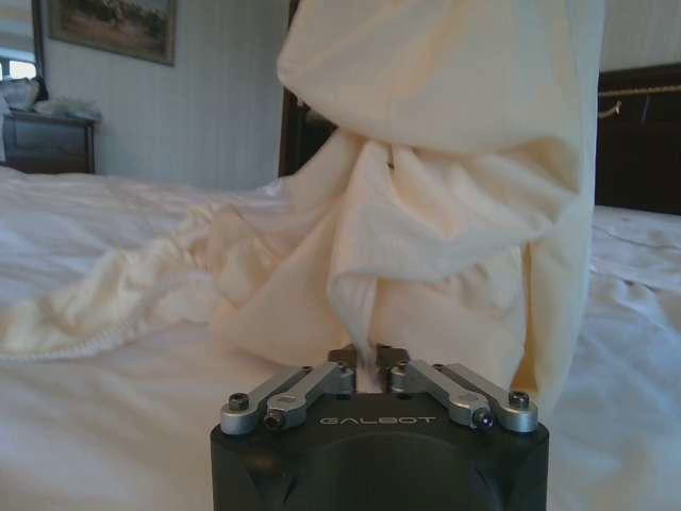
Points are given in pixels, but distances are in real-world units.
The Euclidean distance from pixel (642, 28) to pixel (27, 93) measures 3.16 metres.
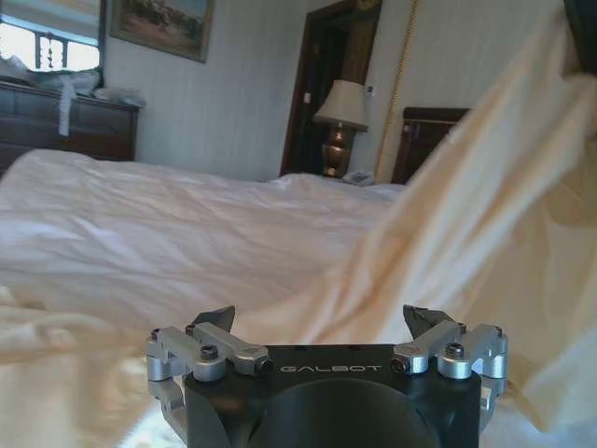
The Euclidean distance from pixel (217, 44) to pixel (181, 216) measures 3.10 metres.
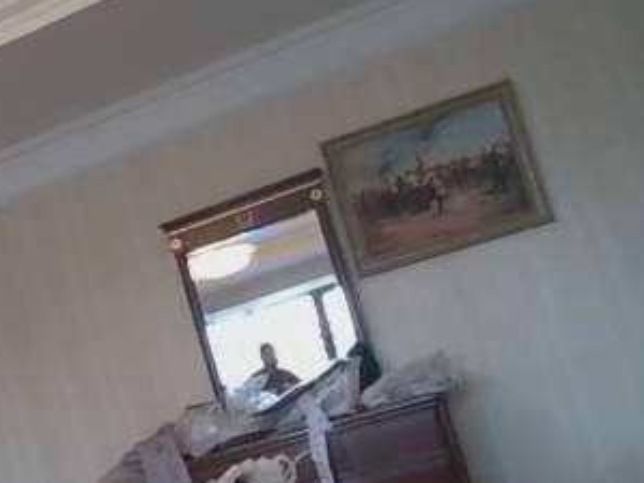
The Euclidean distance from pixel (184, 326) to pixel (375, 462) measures 1.12 metres.
